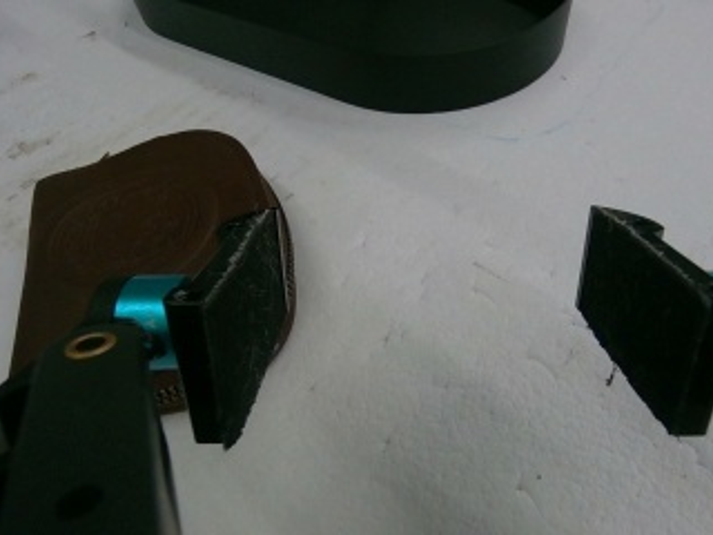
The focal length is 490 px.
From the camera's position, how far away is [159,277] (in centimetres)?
8.9

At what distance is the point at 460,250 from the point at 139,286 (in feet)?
0.381

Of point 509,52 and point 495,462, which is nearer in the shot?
point 495,462

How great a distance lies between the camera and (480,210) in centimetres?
18.5

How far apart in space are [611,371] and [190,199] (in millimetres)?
147

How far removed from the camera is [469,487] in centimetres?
12.6

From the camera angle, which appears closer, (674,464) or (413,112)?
(674,464)

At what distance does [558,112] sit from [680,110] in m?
0.053

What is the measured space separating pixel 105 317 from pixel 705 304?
9.3 cm

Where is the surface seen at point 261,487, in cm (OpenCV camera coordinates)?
(-2.6, 6.0, 13.5)

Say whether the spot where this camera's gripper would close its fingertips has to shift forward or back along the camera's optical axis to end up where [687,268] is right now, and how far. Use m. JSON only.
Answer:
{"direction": "back", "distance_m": 0.037}

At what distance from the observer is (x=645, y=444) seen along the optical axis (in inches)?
4.92

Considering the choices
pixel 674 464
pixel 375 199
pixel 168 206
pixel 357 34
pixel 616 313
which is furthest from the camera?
pixel 357 34

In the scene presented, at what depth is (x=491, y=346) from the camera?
0.491 ft

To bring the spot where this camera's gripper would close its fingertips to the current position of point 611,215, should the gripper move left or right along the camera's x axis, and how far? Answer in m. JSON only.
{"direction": "right", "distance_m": 0.034}

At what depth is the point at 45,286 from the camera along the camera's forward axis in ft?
0.510

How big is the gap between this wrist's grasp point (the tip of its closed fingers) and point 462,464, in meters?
0.052

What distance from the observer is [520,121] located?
0.214 m

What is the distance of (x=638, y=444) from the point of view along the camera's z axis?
0.411ft

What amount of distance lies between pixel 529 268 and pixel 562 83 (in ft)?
0.383

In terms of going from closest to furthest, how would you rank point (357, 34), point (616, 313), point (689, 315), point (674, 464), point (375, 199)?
1. point (689, 315)
2. point (616, 313)
3. point (674, 464)
4. point (375, 199)
5. point (357, 34)

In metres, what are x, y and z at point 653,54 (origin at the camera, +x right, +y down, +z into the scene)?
(0.151, -0.108, 0.233)

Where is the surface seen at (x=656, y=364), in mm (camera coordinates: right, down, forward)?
(51, 17, 79)

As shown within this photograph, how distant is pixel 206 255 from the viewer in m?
0.154

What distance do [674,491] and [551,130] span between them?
149 mm

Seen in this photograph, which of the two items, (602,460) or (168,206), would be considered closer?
(602,460)

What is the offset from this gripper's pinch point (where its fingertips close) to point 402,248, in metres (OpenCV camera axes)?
(0.000, -0.013, 0.068)
